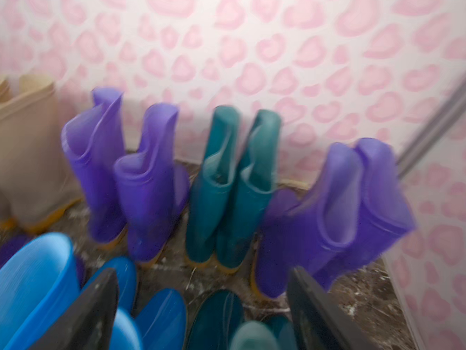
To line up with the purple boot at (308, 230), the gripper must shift right.
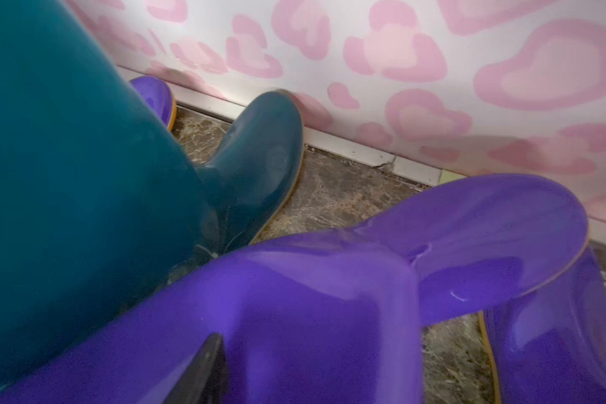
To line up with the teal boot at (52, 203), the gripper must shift left.
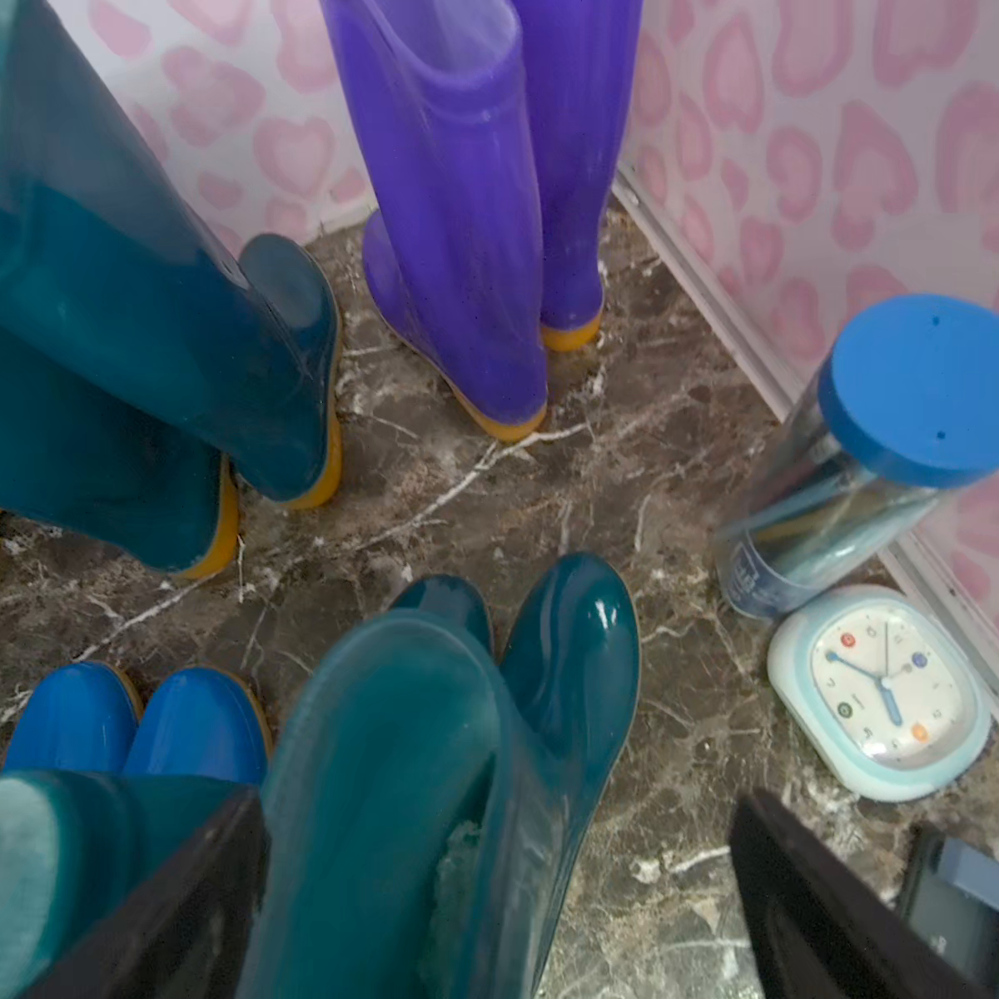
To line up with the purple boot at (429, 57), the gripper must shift left.
